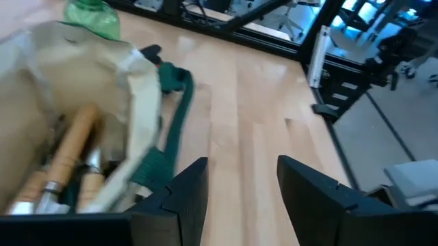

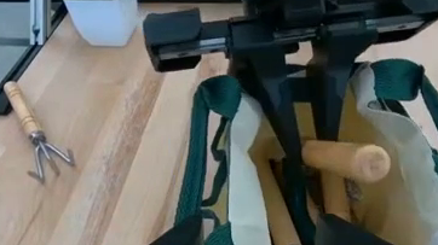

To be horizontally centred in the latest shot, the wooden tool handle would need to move left.
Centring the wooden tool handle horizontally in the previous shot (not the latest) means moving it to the right.
